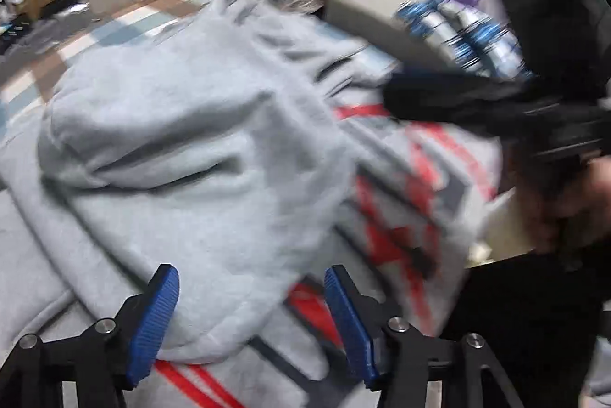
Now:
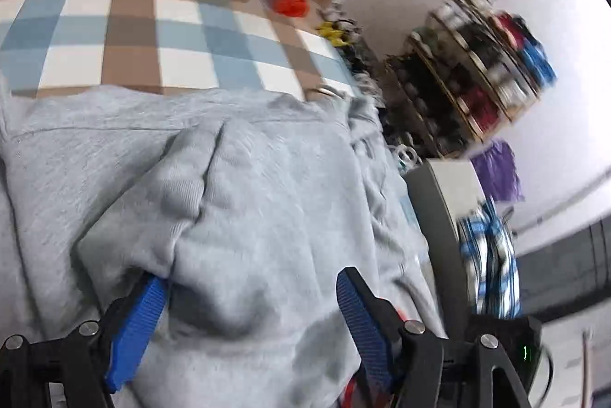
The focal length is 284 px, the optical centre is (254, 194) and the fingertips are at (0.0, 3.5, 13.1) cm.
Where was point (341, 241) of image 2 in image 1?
[248, 72]
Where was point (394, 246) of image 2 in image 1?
[315, 54]
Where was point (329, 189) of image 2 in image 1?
[219, 51]
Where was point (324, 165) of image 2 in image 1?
[207, 42]
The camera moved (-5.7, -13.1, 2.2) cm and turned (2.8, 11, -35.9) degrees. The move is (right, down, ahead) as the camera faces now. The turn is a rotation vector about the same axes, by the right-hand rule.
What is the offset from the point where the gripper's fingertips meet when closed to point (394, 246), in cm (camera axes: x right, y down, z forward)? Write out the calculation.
In image 1: (315, 54)
Lens distortion: too large to triangulate
Depth: about 25.6 cm
Right of the camera: about 14.1 cm
Down from the camera: about 5.2 cm
Offset = (right, down, depth) - fingertips = (14.1, 5.2, 25.6) - (0.0, 3.5, 13.1) = (14.1, 1.7, 12.5) cm
Would closing now pinch that exact spot? no
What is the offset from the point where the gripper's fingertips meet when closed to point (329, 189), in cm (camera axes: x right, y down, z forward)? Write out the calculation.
In image 1: (219, 51)
Lens distortion: too large to triangulate
Depth: about 21.8 cm
Right of the camera = (x - centre x) * depth / focal length = (329 - 254) * 21.8 / 284 = 5.8 cm
Down from the camera = (y - centre y) * depth / focal length = (189 - 194) * 21.8 / 284 = -0.4 cm
Offset = (right, down, depth) - fingertips = (5.8, -0.4, 21.8) - (0.0, 3.5, 13.1) = (5.8, -3.9, 8.7) cm
Would closing now pinch that exact spot? no
